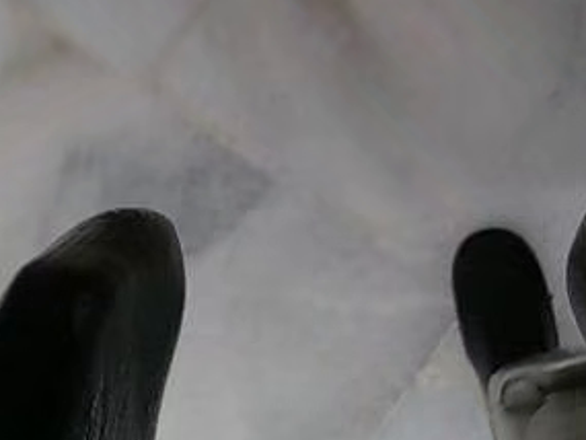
Depth estimate for the tiled floor at <334, 33>, please. Reply in plain English. Somewhere near 67.5 centimeters.
Compute the depth of the spot at pixel <358, 391> in camera coordinates. Reply in plain English. Looks like 67.3 centimeters.
Where along the depth axis is the spot at pixel <340, 235>, counting from the camera? Reply in plain English. The camera is 67.5 centimeters from the spot at pixel <340, 235>.
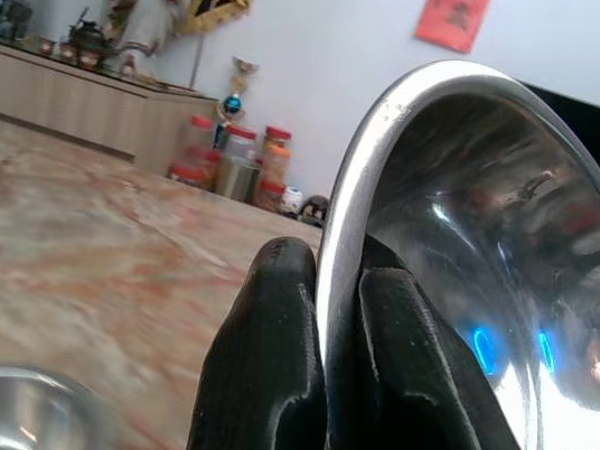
Depth estimate for the spot at pixel <505, 159>, please. Reply in plain English. Somewhere near 14.5 centimeters.
Compute the depth of the spot at pixel <571, 420> in camera coordinates. Reply in plain English. Looks like 16.0 centimeters.
Where along the depth axis is the spot at pixel <412, 109>, counting from the camera? Reply in plain English. The camera is 9.2 centimeters from the spot at pixel <412, 109>.
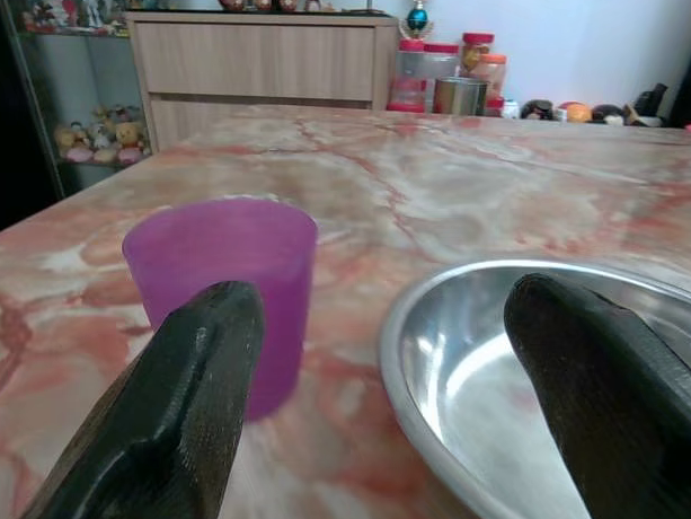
Depth estimate for the spot at pixel <565, 244>, please. Reply in plain English. Somewhere near 37.0 centimeters.
Compute the depth of the spot at pixel <368, 418> in camera coordinates. Reply in plain English. Looks like 20.1 centimeters.
Where along the depth axis is the spot at pixel <150, 368>, counting from the camera? Reply in plain English. The camera is 6.6 centimeters from the spot at pixel <150, 368>.
